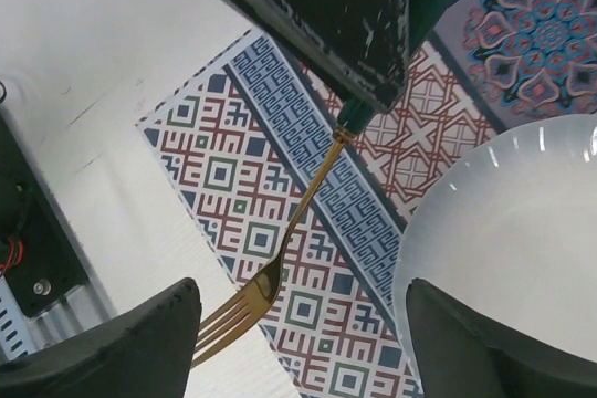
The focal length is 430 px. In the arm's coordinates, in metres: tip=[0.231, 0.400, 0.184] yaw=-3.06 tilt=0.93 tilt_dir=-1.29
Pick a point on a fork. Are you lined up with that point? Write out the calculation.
Fork: pixel (255, 299)
Going straight down, the gripper lands at: (365, 265)
Gap right in the picture ≈ -0.021 m
Gap up in the picture ≈ -0.005 m
Picture right, in the arm's axes = (cos(yaw), sin(yaw)) = (cos(-3.06), sin(-3.06)) = (-0.997, -0.082)
Picture up, in the arm's axes = (-sin(yaw), cos(yaw)) = (0.082, -0.997)
Move = gap right × picture right + gap up × picture up = -0.021 × (-0.997, -0.082) + (-0.005) × (0.082, -0.997) = (0.021, 0.007) m
Goal = tip + move = (0.231, 0.400) + (0.021, 0.007) = (0.252, 0.407) m
Distance to move = √(0.021² + 0.007²) = 0.022 m
Lined up (within 0.02 m)? 0.022 ≥ 0.02, so no
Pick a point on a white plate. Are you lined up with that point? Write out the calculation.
White plate: pixel (538, 230)
Going straight down, the gripper lands at: (365, 265)
Gap right in the picture ≈ 0.111 m
Gap up in the picture ≈ 0.024 m
Picture right, in the arm's axes = (cos(yaw), sin(yaw)) = (cos(-3.06), sin(-3.06)) = (-0.997, -0.082)
Picture up, in the arm's axes = (-sin(yaw), cos(yaw)) = (0.082, -0.997)
Move = gap right × picture right + gap up × picture up = 0.111 × (-0.997, -0.082) + 0.024 × (0.082, -0.997) = (-0.109, -0.033) m
Goal = tip + move = (0.231, 0.400) + (-0.109, -0.033) = (0.122, 0.367) m
Distance to move = √((-0.109)² + (-0.033)²) = 0.114 m
Lined up (within 0.02 m)? 0.114 ≥ 0.02, so no
